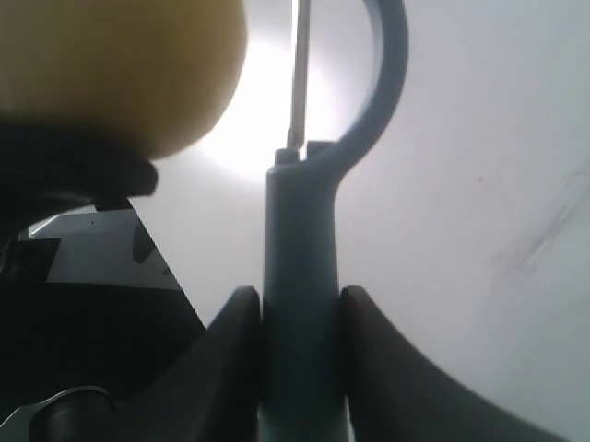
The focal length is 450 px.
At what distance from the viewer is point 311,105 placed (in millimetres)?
479

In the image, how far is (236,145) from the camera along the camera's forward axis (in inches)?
23.56

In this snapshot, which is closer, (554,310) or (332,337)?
(332,337)

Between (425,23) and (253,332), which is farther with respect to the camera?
(425,23)

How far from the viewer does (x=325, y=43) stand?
48.8 cm

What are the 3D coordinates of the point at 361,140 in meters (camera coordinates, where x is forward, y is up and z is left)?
(0.118, 0.016, -0.018)

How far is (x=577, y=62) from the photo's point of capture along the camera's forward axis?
0.884 ft

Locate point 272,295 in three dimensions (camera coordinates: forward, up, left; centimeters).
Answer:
(10.6, -2.2, 0.5)

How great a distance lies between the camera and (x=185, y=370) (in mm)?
81

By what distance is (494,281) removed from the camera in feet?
0.896

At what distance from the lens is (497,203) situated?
0.285 meters

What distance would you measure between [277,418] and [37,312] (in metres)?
1.116

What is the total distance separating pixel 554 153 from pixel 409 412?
0.821 feet

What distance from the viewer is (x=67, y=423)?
34.8 cm

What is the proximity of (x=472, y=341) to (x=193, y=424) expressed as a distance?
0.247 meters

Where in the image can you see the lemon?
(121, 69)

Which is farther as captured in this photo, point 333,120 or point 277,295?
point 333,120

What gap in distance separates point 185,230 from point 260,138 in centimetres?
19.3

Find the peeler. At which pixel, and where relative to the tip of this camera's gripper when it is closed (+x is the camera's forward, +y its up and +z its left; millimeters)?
[300, 305], offset (-17, 10, 0)
